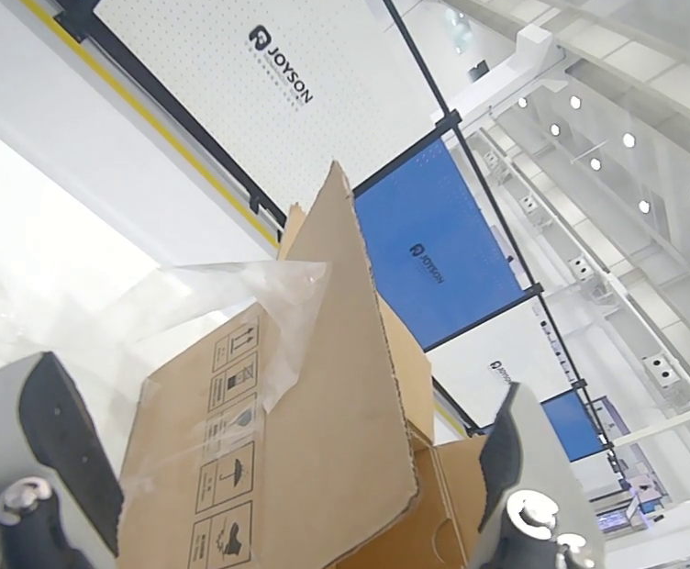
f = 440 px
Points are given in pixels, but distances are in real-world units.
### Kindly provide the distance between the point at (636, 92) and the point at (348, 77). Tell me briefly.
roughly 4.88 meters

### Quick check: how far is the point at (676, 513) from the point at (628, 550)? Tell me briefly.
It's about 0.64 meters.

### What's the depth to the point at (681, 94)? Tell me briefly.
I'd say 5.04 meters.

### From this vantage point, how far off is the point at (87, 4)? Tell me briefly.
Its depth is about 1.90 meters.

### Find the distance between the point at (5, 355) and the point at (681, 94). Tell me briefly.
That's roughly 6.33 meters.

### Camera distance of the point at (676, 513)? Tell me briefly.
That's 4.63 meters.

